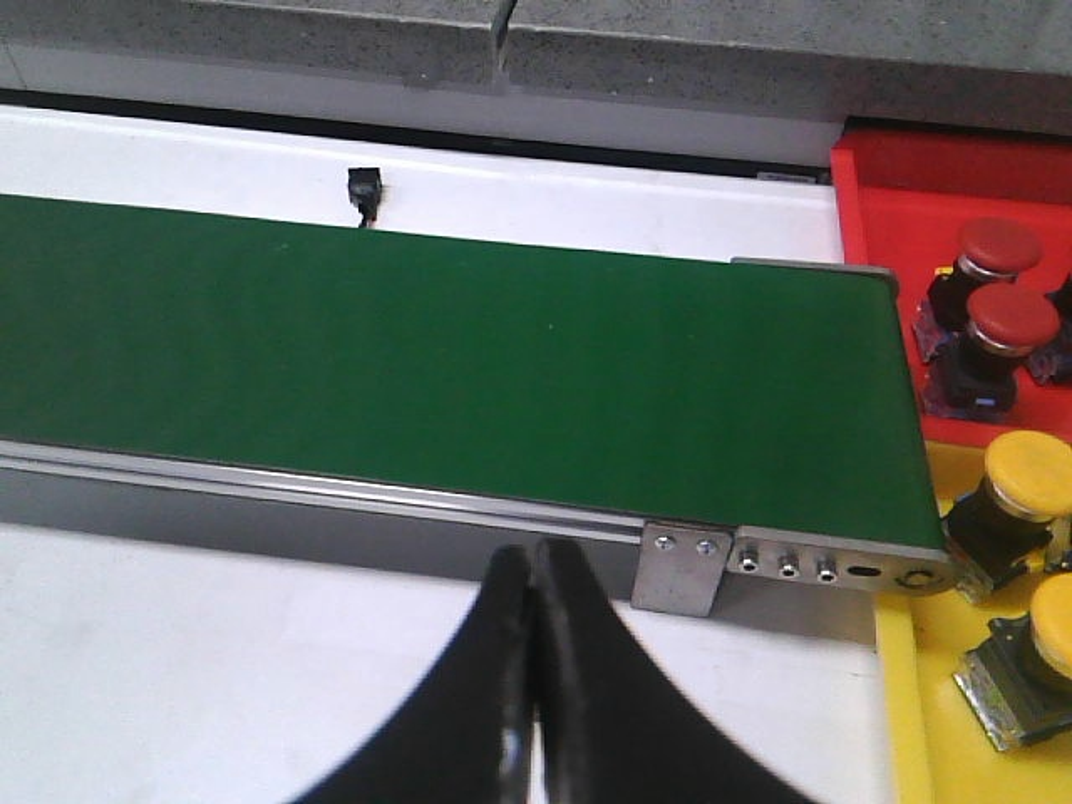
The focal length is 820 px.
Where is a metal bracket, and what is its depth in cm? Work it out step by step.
Position in the image: (682, 566)
Edges: (639, 563), (723, 576)
Span in pixels = √((723 - 639)² + (576 - 563)²) = 85 px
Real span ≈ 3.3 cm
Distance from the camera = focal length · real span / span in pixels = 820 · 3.3 / 85 = 31.8 cm
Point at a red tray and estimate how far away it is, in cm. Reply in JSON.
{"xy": [888, 201], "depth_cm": 53.7}
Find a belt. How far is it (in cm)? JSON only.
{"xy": [419, 369], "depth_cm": 35.9}
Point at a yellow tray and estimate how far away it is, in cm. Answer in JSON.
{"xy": [913, 704], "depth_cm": 30.4}
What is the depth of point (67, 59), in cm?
58.9
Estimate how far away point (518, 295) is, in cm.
38.9
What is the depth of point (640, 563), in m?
0.33
